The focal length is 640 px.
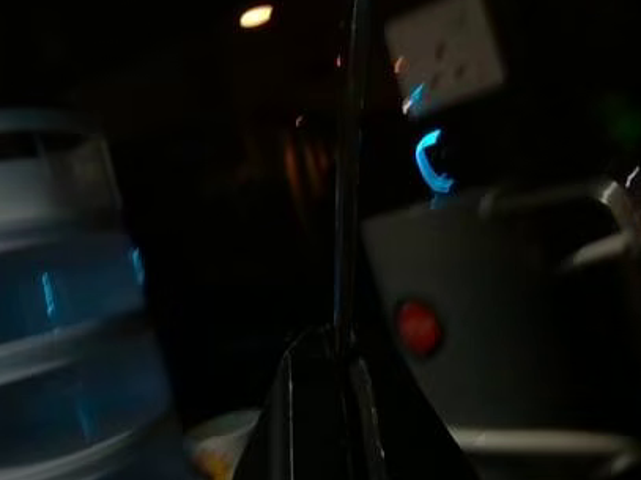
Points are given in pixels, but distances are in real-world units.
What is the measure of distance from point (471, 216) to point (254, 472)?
339 millimetres

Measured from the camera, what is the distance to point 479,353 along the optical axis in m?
0.397

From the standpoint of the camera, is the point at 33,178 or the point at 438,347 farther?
the point at 33,178

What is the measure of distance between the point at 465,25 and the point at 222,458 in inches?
16.01

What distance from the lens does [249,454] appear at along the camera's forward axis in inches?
3.08

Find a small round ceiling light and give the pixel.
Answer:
[257,16]

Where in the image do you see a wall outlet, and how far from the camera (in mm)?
(446, 46), 511 mm

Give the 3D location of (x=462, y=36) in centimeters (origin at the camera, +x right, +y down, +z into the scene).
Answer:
(11.0, -15.9, 50.5)

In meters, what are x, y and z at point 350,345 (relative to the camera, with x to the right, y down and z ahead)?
(0.004, 0.015, 0.091)

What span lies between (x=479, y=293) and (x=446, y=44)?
221mm

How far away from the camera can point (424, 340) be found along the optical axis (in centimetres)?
41.0

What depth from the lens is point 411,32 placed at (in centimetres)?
52.0

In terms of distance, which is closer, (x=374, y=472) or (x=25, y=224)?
(x=374, y=472)

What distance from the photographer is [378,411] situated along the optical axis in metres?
0.078

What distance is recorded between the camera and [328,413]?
7.8cm

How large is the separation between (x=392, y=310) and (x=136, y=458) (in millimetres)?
254

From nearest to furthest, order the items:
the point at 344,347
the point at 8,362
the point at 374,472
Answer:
the point at 374,472
the point at 344,347
the point at 8,362

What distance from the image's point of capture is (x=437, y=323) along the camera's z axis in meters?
0.405

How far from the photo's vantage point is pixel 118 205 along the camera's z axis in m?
0.601
